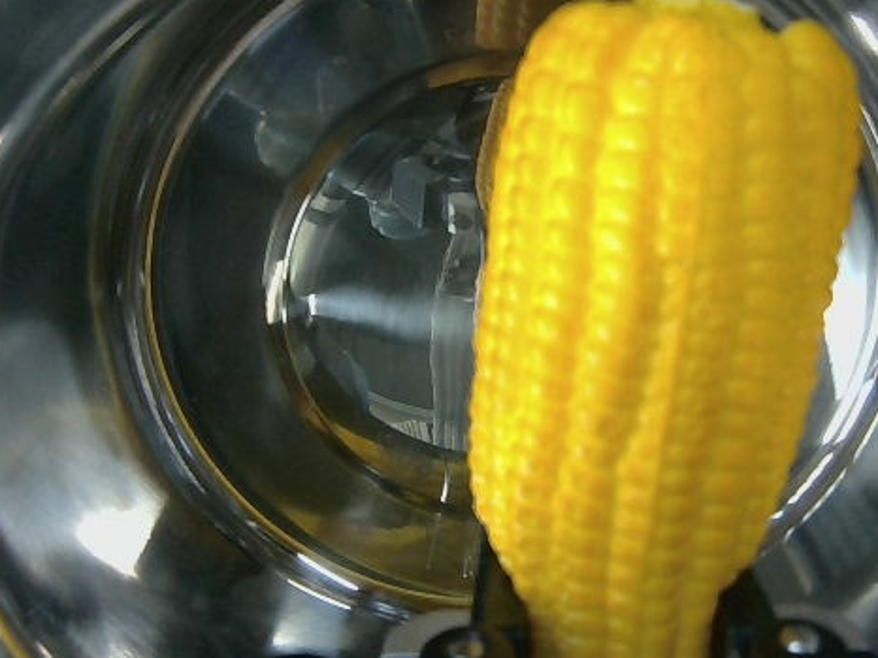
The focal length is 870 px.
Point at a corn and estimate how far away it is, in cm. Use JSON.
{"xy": [679, 142], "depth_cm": 10.9}
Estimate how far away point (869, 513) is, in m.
0.211
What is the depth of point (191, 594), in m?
0.190
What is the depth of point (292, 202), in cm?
21.1
